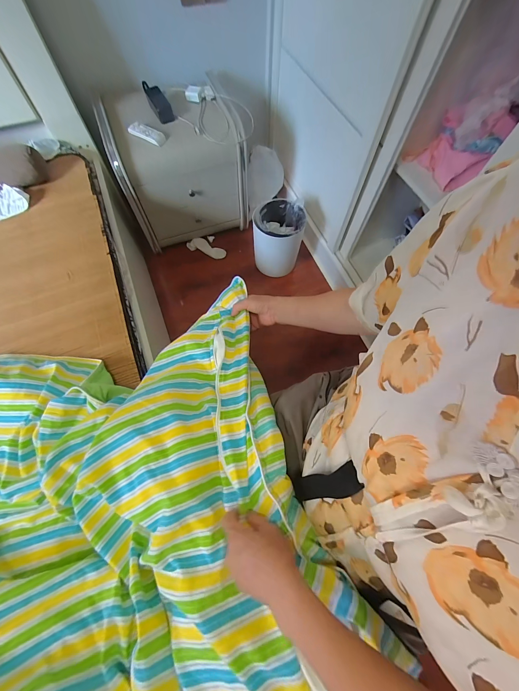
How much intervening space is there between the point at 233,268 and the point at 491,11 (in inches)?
40.91

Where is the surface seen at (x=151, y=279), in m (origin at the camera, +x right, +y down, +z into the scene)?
(-0.502, -0.308, 1.233)

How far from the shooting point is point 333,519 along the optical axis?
0.350 meters

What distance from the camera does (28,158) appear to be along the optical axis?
84.9cm

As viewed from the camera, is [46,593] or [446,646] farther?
[46,593]

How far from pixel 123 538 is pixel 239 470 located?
0.809 ft

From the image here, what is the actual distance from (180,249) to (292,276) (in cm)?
57.7

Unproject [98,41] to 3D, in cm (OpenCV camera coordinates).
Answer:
(-52.7, -99.9, 87.3)

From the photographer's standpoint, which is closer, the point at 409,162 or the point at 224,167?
the point at 409,162

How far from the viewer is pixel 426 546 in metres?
0.219

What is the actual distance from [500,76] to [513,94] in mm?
55

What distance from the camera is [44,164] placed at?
90.4cm

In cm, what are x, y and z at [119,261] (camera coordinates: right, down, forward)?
(-43.1, -25.9, 81.9)

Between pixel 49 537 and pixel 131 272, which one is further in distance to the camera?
pixel 131 272

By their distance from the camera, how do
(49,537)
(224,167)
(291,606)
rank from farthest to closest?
1. (224,167)
2. (49,537)
3. (291,606)

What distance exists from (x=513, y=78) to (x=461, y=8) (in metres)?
0.251

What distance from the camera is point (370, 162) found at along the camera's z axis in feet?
2.851

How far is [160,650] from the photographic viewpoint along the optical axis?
362 mm

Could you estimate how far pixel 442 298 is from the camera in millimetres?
221

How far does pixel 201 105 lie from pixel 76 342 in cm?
103.6

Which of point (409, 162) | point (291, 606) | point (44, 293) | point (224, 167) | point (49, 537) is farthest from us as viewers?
point (224, 167)

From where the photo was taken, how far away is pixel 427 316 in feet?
0.765

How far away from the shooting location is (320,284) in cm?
139.3
